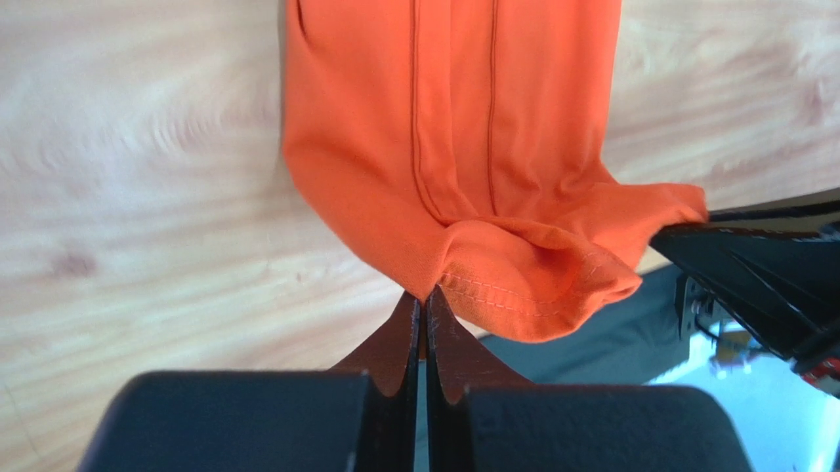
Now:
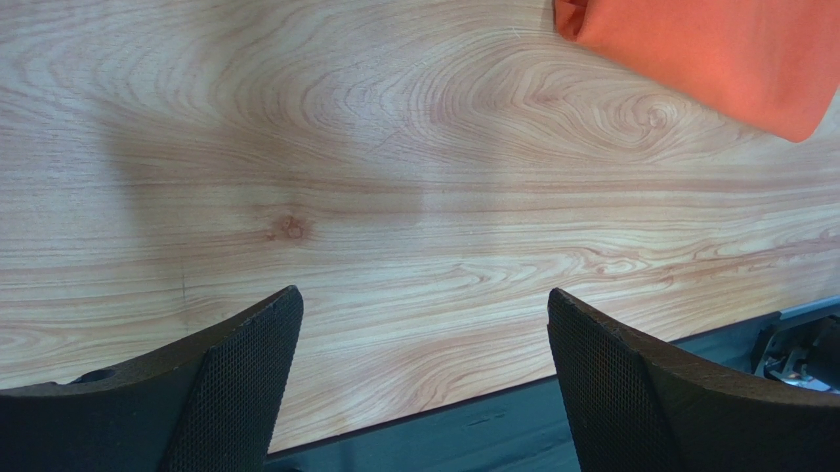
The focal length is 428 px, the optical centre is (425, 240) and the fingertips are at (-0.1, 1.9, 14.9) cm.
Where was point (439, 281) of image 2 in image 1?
[251, 286]
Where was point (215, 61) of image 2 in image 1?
out of view
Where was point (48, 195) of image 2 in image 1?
out of view
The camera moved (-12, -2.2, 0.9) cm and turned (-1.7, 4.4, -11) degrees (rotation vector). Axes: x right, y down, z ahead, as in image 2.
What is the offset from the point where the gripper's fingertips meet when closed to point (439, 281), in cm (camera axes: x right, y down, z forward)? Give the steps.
Same point in image 1: (251, 286)
Lens distortion: small
With the camera's turn undone = (251, 286) rotated by (1.7, -4.4, 11) degrees = (207, 236)
Shift in x = 207 - 439 = -232 px
Pixels from centre = 207 - 425 = -218 px
Depth = (focal length * move right - pixels from centre * move ahead) / shift = (428 * (-12) - (-218) * 0.9) / (-232) = (-5136 - (-196.2)) / (-232) = -4939.8 / (-232) = 21.3 cm
Right of the camera = (x - centre x) * depth / focal length = (439 - 425) * 21.3 / 428 = 0.7 cm
Down from the camera = (y - centre y) * depth / focal length = (281 - 240) * 21.3 / 428 = 2.0 cm
From the fingertips = (right, down, depth) - fingertips = (0.7, 2.0, 21.3) - (-0.1, 1.9, 14.9) = (0.8, 0.1, 6.4) cm
Is that point where the fingertips would close? no
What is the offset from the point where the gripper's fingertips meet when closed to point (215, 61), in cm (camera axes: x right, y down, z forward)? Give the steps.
Same point in image 1: out of view, so can't triangulate
Depth by eye ≈ 13.7 cm
Right of the camera = (x - centre x) * depth / focal length = (215 - 425) * 13.7 / 428 = -6.7 cm
Down from the camera = (y - centre y) * depth / focal length = (61 - 240) * 13.7 / 428 = -5.7 cm
From the fingertips = (right, down, depth) - fingertips = (-6.7, -5.7, 13.7) - (-0.1, 1.9, 14.9) = (-6.6, -7.6, -1.2) cm
Is that point where the fingertips would close? no
